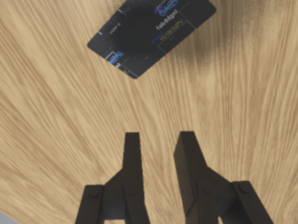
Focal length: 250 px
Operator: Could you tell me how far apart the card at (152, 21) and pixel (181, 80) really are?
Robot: A straight line from the card at (152, 21) to pixel (181, 80) would be 66 millimeters long.
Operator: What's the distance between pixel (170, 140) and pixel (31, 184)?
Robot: Pixel (31, 184) lies at a distance from pixel (170, 140) of about 203 millimeters.
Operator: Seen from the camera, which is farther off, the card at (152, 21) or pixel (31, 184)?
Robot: Between the card at (152, 21) and pixel (31, 184), the greater distance from the camera belongs to pixel (31, 184).
